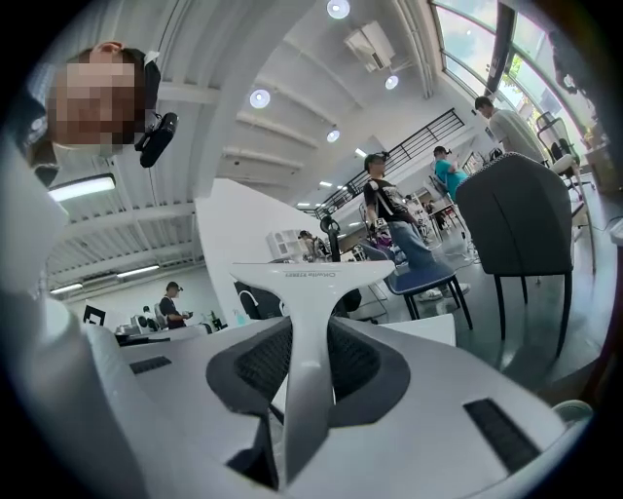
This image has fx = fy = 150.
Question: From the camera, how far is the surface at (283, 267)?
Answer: 0.11 meters

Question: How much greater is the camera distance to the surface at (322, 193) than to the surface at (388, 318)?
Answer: 6.13 meters

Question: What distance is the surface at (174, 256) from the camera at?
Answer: 3.31 meters

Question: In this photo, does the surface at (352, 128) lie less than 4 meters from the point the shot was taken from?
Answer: no

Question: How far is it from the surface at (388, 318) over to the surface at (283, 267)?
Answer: 1.58 meters

